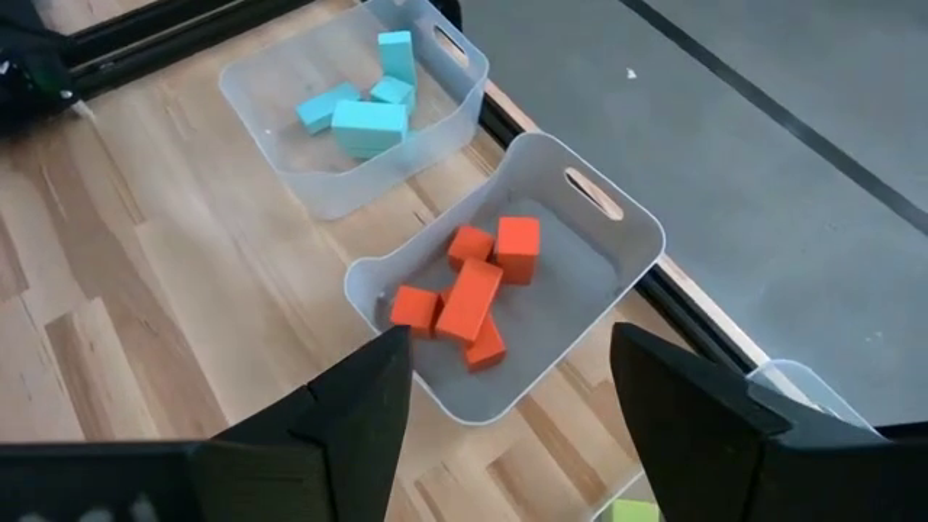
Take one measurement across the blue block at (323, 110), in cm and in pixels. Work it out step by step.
True size ≈ 6.4 cm
Endpoints: (302, 121), (359, 93)
Size in pixels = sqrt((359 - 302)^2 + (121 - 93)^2) = 64 px
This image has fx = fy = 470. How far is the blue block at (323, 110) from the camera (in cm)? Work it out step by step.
Distance = focal length * true size / size in pixels = 470 * 6.4 / 64 = 47.0 cm
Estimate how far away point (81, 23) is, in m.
0.528
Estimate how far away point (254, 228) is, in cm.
42.1
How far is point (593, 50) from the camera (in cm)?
179.4
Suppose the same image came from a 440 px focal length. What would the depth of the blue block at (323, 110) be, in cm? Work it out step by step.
Distance = focal length * true size / size in pixels = 440 * 6.4 / 64 = 44.0 cm
